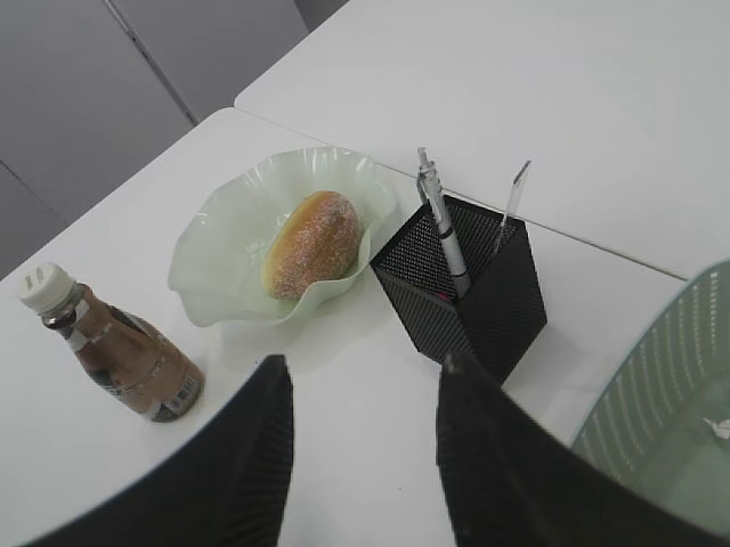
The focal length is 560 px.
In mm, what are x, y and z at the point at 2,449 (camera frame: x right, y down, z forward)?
(-340, 185, 525)

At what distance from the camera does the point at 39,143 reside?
1.21 meters

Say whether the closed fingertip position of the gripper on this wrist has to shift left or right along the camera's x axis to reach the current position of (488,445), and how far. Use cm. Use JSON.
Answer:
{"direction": "right", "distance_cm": 1.9}

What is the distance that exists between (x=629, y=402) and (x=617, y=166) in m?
0.26

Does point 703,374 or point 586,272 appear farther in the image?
point 586,272

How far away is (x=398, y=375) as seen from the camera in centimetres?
42.4

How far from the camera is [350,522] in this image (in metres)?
0.36

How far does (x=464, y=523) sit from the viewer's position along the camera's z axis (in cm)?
9.7

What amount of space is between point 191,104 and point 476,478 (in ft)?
4.64

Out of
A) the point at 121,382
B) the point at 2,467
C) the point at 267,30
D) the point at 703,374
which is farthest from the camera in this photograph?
the point at 267,30

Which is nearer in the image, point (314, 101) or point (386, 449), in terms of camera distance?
point (386, 449)

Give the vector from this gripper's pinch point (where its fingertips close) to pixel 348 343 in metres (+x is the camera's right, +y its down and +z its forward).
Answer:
(-0.014, 0.051, 0.340)

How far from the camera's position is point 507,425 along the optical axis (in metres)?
0.09

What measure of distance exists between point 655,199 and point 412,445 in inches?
10.61

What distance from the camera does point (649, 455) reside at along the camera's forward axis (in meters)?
0.32

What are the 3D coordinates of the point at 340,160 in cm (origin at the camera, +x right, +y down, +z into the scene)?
(-2.7, -9.0, 55.2)

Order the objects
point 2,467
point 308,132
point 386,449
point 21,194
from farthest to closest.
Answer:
point 21,194 > point 308,132 > point 2,467 > point 386,449

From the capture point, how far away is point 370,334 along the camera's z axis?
18.08 inches

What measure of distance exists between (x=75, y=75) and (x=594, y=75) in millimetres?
1072

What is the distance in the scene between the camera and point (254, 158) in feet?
2.33

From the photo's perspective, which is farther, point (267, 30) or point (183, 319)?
point (267, 30)

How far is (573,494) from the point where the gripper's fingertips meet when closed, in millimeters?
58

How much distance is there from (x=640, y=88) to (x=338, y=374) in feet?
1.28

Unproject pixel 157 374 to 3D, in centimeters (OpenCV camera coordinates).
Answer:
(-16.3, 9.6, 43.7)

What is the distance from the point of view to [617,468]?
11.77 inches

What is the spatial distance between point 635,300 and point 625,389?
132 mm

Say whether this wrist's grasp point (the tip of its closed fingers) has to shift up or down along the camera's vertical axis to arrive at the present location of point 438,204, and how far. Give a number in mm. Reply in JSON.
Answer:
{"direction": "up", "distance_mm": 56}
